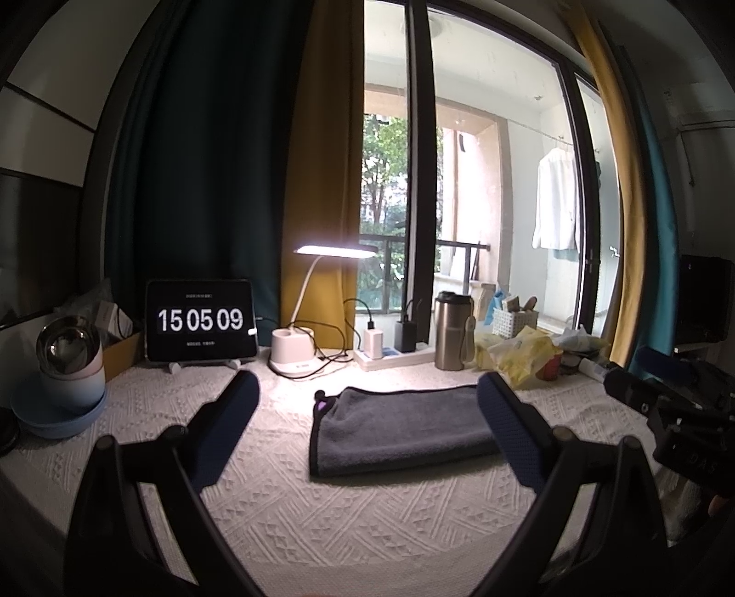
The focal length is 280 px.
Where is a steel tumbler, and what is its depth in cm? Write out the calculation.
Pixel: (453, 338)
Opposite edges: (435, 331), (472, 331)
Span in the image = 472 - 435 = 37 px
Actual span ~ 8.0 cm
Distance from the camera = focal length * actual span / span in the image = 280 * 8.0 / 37 = 60.5 cm
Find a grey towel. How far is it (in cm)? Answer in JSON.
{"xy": [400, 425], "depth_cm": 36.4}
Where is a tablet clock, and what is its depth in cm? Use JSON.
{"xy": [201, 319], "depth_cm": 52.4}
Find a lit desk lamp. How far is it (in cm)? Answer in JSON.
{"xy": [294, 349], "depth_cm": 56.6}
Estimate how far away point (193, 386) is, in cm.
41.5
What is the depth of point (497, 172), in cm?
223.7
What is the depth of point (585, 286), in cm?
95.1
